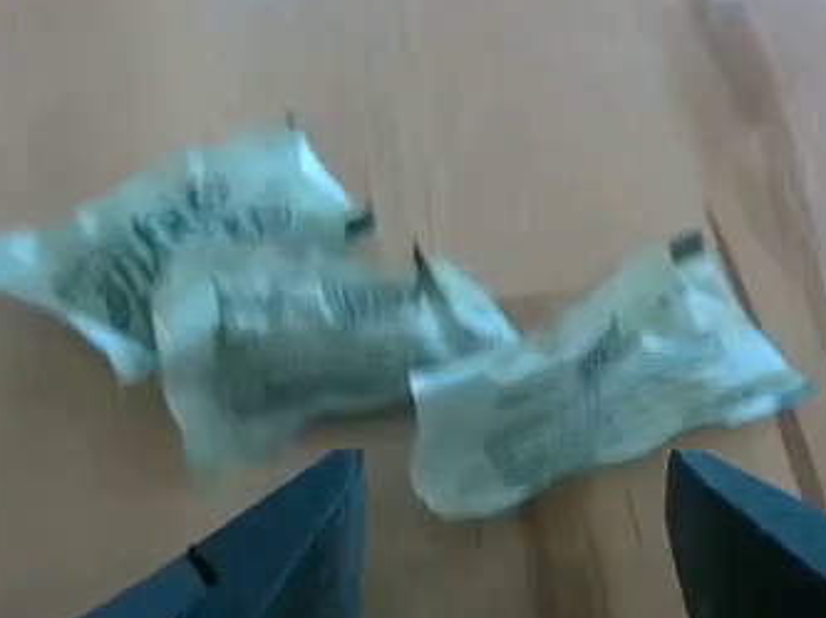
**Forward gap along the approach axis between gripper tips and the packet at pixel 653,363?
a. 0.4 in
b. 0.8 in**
b

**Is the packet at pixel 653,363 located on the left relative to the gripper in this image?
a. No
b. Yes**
a

